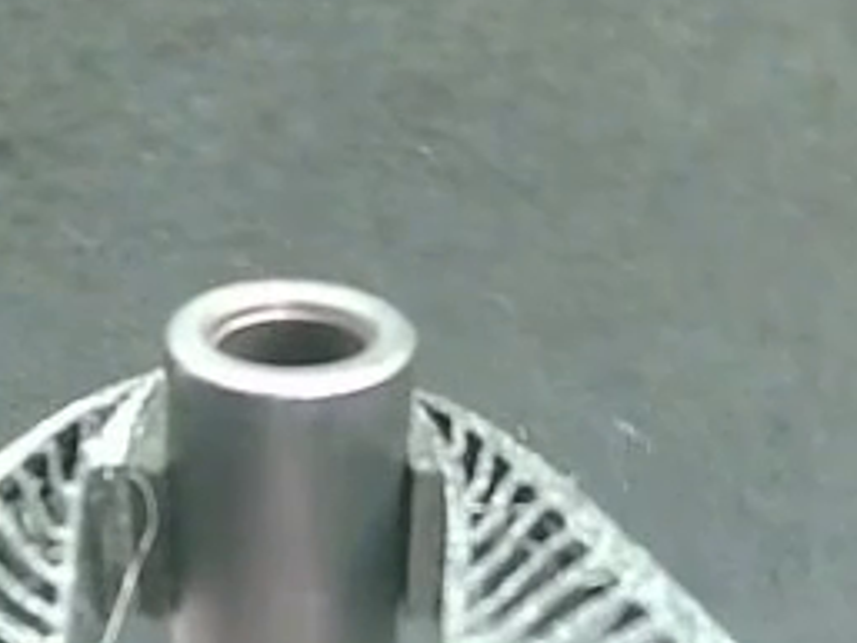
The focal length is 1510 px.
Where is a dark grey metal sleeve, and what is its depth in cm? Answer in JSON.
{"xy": [291, 564], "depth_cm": 12.2}
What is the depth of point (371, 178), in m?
0.327
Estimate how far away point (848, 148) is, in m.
0.317
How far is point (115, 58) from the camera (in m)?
0.344
